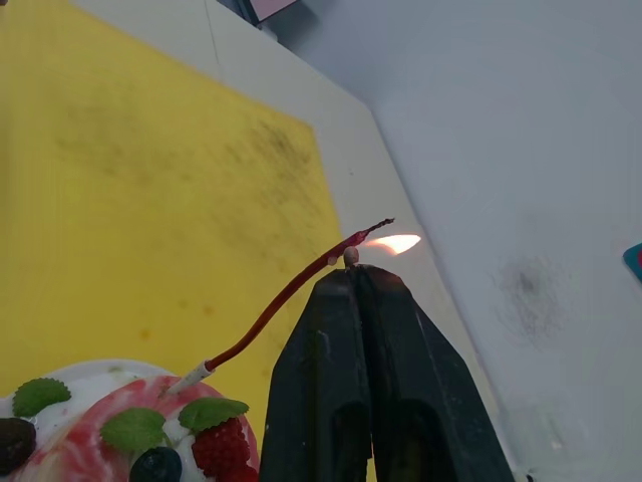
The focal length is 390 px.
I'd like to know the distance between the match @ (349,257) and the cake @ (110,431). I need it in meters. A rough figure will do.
Roughly 0.10m in a straight line.
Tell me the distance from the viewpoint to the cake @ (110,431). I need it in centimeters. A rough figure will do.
13cm from the camera.
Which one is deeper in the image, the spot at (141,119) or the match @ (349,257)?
The spot at (141,119) sits farther back.
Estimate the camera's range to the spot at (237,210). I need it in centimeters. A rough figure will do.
Roughly 33cm.
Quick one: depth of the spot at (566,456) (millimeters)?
Estimated at 480mm.
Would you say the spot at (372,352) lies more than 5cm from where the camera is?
yes
